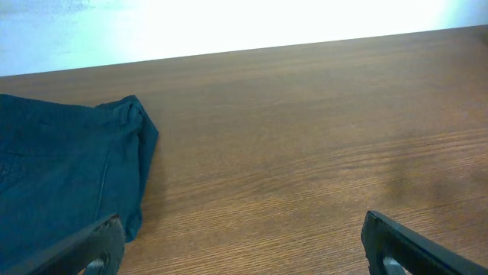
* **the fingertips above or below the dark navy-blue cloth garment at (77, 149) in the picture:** below
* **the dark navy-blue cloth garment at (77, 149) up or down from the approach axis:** down
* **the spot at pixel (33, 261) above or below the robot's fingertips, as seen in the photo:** below
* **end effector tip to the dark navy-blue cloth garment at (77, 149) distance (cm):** 28
